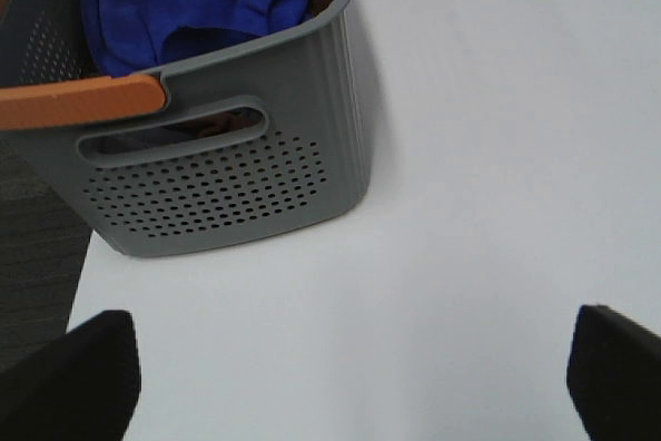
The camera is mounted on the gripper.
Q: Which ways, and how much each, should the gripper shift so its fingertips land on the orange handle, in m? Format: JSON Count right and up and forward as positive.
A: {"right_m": -0.152, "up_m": 0.014, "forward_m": 0.213}
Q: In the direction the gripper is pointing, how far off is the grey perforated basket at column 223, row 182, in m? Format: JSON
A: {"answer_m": 0.276}
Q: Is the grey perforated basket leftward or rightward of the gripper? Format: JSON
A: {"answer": "left"}
